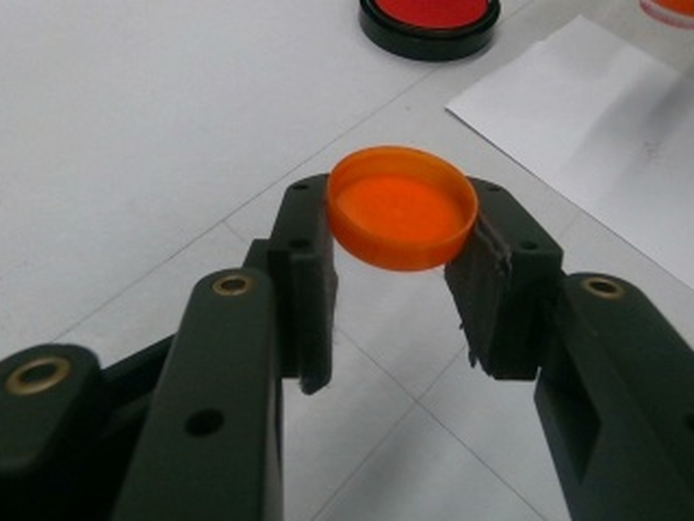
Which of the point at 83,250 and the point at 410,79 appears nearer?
the point at 83,250

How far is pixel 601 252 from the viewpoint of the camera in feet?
0.547

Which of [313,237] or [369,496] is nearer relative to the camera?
[313,237]

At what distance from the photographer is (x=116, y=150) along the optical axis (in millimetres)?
188

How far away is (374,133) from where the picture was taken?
196 millimetres

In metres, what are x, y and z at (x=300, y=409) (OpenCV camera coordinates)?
(-0.013, 0.043, 0.137)

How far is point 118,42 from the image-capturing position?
0.224 meters

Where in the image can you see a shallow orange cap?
(402, 207)

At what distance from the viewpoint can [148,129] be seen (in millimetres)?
195

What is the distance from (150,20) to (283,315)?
21.4 cm

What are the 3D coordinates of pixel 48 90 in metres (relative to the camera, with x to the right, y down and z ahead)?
(-0.129, -0.074, 0.205)

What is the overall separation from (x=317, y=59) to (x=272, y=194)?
0.270 ft

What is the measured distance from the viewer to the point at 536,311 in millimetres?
83

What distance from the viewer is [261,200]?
17.6 cm

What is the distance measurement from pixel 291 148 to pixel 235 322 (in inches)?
5.22

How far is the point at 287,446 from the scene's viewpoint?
0.131 m

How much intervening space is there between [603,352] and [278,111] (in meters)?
0.171

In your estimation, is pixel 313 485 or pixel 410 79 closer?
pixel 313 485
